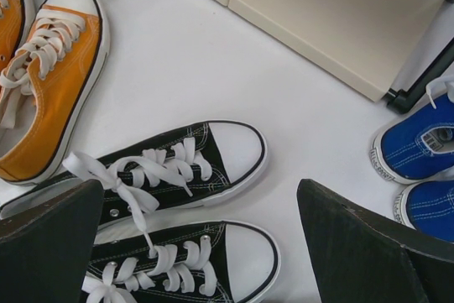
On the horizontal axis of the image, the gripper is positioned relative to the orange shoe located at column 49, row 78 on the right.
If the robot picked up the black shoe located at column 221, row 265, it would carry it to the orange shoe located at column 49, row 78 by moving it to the left in the frame.
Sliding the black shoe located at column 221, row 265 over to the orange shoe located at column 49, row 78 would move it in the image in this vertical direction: up.
